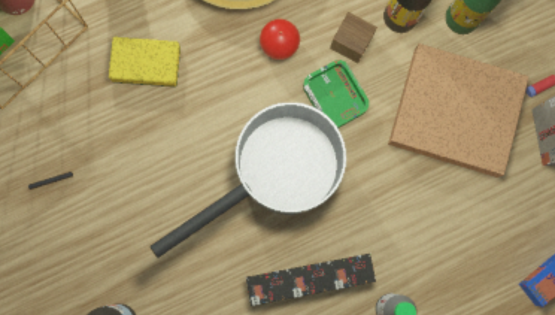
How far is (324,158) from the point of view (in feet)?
4.324

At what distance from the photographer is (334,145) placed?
1296mm

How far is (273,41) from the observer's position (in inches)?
50.66

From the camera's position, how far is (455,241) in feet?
4.294

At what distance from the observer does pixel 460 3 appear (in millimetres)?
1266

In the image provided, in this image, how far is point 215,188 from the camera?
51.57 inches

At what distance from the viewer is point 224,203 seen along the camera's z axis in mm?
1205
